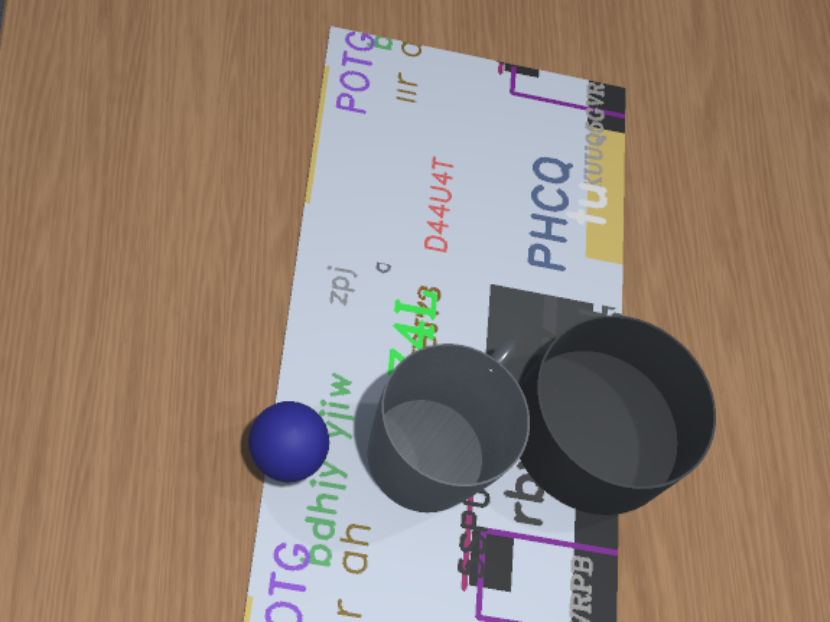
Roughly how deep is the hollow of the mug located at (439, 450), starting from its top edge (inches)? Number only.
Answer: 3
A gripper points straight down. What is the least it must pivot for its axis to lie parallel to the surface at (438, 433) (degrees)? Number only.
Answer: 90
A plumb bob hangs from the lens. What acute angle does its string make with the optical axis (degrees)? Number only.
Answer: 30
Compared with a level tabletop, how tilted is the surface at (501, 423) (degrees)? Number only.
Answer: 84
